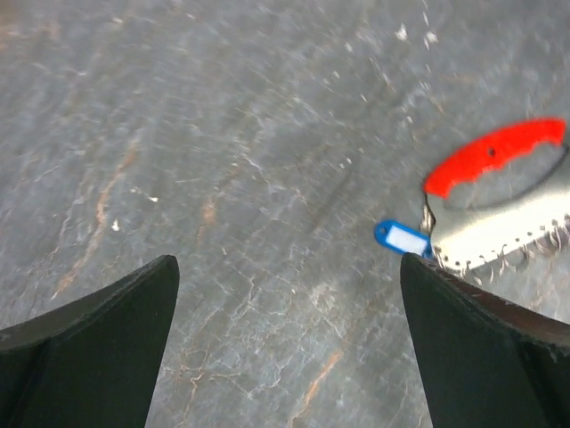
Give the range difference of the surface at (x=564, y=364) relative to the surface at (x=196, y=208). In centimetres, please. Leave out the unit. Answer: -29.8
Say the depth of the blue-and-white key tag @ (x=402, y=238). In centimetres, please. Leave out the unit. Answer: 31.4
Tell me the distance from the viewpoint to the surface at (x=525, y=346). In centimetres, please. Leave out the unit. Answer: 7.0
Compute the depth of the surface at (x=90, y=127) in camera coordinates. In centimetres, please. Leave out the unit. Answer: 38.6
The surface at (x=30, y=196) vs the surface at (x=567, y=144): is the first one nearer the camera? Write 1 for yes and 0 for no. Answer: 0
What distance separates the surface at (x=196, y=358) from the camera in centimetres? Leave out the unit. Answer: 34.8
